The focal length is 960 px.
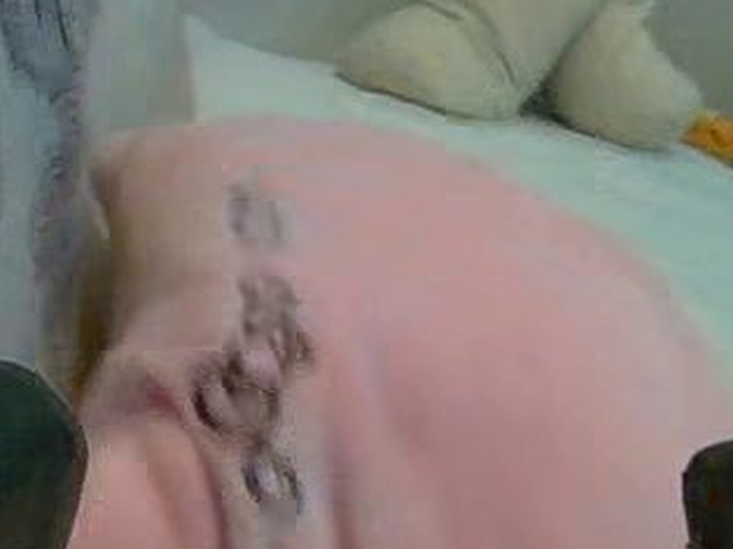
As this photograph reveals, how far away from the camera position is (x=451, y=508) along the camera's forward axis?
0.19 m

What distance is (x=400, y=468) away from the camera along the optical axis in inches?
7.53

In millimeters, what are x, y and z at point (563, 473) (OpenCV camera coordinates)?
(42, 43, 204)

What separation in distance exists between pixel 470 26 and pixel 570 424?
3.507ft

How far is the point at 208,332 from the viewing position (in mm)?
223

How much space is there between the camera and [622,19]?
1.29 metres

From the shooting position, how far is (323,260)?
0.831 feet

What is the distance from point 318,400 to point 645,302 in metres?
0.18

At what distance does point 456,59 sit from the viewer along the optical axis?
3.939 ft

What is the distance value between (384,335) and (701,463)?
4.71 inches

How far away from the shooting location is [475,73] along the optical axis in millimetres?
1208

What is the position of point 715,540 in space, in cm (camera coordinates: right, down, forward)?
(3.6, 2.8, 9.9)

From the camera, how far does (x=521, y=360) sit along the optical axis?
0.23 m

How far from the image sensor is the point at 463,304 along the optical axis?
0.25 metres

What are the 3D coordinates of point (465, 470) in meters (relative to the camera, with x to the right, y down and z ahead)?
(0.020, 0.041, 0.195)

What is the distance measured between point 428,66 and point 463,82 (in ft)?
0.15
